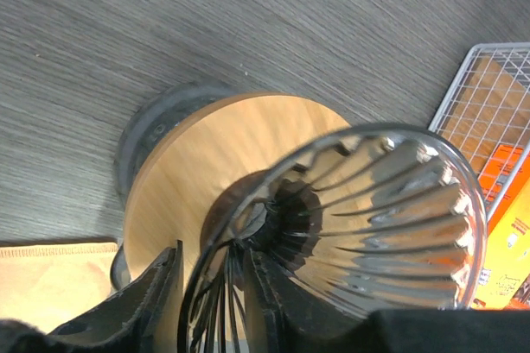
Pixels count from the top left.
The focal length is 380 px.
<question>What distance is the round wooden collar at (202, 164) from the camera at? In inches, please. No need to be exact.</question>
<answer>The depth at the round wooden collar at (202, 164) is 6 inches.</answer>
